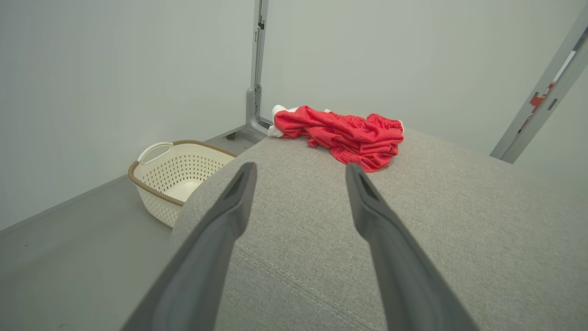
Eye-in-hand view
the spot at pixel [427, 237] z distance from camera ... 25.4 cm
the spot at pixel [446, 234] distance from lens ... 25.9 cm
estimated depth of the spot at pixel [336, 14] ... 80.1 cm
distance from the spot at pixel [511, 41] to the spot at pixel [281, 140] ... 73.9 cm
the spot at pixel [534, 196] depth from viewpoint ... 34.7 cm
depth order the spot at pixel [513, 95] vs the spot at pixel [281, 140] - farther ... The spot at pixel [513, 95]
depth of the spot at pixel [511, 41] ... 60.5 cm
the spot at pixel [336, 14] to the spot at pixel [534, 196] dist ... 77.5 cm
